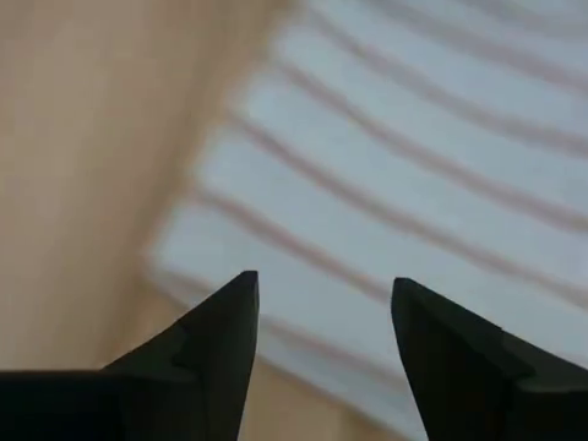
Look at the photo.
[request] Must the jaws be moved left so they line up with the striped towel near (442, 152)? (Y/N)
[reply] N
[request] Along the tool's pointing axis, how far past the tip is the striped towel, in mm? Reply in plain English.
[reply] Still 92 millimeters.
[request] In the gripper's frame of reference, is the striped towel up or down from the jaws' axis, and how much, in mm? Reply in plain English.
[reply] Nudge it 21 millimeters up.
